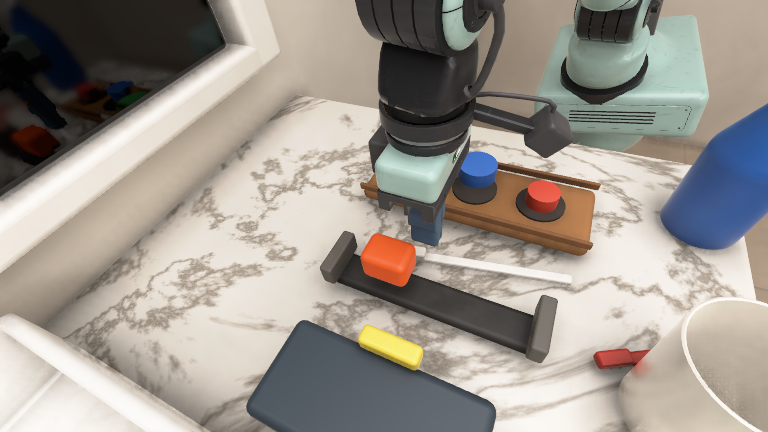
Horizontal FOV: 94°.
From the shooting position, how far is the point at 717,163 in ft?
1.116

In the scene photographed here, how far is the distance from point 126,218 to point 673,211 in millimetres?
664

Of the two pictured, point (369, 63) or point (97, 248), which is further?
point (369, 63)

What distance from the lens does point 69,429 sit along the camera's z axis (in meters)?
0.335

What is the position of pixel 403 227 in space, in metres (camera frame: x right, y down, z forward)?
(0.025, 0.015, 0.460)

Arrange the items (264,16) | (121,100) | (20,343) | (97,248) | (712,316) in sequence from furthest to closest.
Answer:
(264,16) → (97,248) → (121,100) → (20,343) → (712,316)

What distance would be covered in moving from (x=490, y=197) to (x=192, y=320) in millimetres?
376

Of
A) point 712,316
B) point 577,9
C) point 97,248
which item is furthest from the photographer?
point 577,9

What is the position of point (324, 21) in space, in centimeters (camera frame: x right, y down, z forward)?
(-12.1, -39.4, 72.6)

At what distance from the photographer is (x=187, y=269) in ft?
1.476

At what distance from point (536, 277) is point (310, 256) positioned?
0.263m

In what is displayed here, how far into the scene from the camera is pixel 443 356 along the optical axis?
349 mm

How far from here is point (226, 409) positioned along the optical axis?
33.7cm

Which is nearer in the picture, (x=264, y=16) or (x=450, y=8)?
(x=450, y=8)

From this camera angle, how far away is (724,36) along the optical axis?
4.720 feet

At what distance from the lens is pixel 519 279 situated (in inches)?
15.56

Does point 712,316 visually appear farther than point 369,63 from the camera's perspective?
No

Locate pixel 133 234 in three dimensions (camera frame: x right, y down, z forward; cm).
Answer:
(-33.7, 2.5, 48.2)

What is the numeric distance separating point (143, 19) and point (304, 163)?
258 mm

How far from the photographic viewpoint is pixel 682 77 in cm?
69.4

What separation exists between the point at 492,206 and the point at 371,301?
18.5 centimetres

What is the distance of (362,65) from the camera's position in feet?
2.976

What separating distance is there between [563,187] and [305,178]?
356 mm
